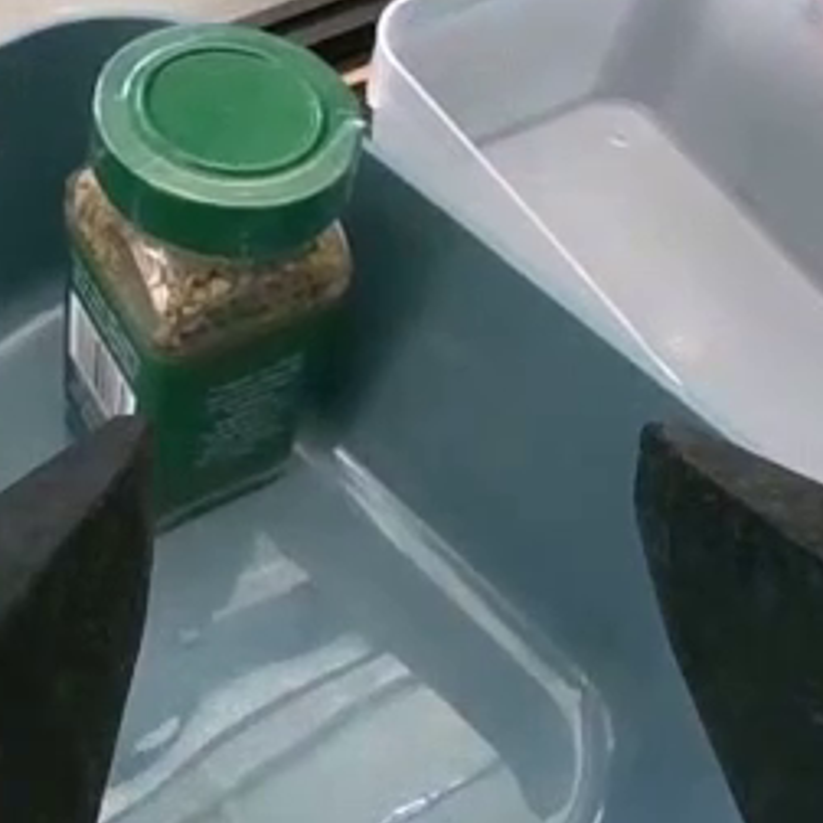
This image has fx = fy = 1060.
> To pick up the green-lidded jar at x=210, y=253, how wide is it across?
0.052m
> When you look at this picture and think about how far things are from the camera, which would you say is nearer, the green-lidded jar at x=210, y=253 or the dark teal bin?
the green-lidded jar
